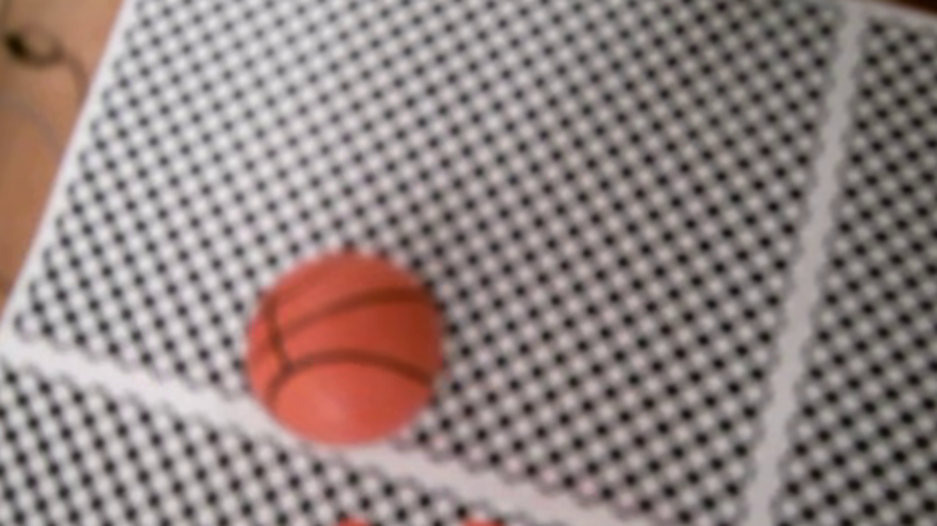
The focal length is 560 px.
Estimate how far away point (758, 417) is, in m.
0.196
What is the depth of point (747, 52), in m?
0.209
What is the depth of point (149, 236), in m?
0.207
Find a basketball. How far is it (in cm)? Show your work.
Position in the image: (343, 360)
Endpoints: (247, 347), (440, 347)
Size in the image = 440 − 247 = 193 px
Physical size ≈ 5.2 cm
Distance from the camera = focal length × physical size ÷ size in the image = 560 × 5.2 ÷ 193 = 15.1 cm
